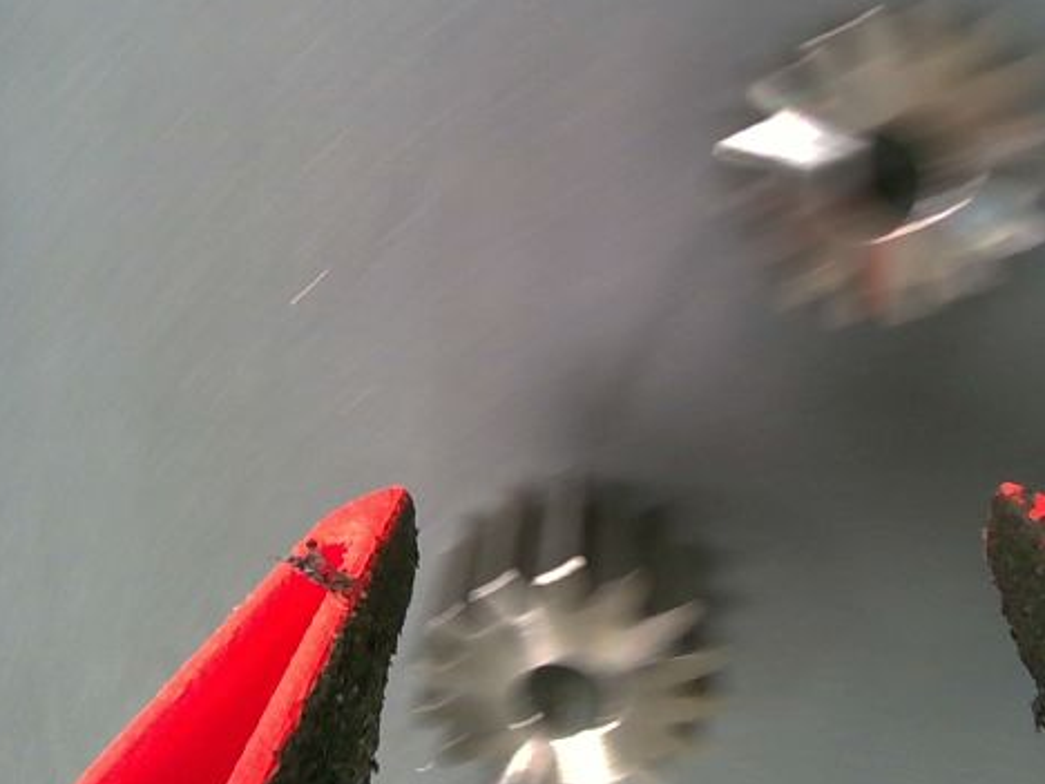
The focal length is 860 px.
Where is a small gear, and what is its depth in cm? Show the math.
Position in the image: (568, 682)
Endpoints: (437, 604), (715, 697)
Span in the image = √((715 - 437)² + (697 - 604)²) = 293 px
Actual span ≈ 5.3 cm
Distance from the camera = focal length · actual span / span in the image = 860 · 5.3 / 293 = 15.6 cm
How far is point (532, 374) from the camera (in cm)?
15.5
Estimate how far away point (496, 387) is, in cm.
15.6
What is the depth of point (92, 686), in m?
0.177
